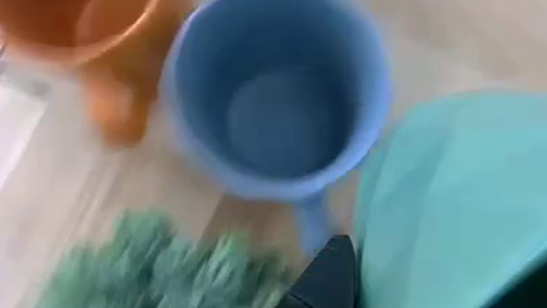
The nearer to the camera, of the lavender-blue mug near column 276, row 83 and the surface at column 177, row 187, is the lavender-blue mug near column 276, row 83.
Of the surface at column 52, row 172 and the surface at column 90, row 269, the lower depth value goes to the surface at column 90, row 269.
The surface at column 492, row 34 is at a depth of 0.277 m.
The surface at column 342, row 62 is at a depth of 0.218 m.
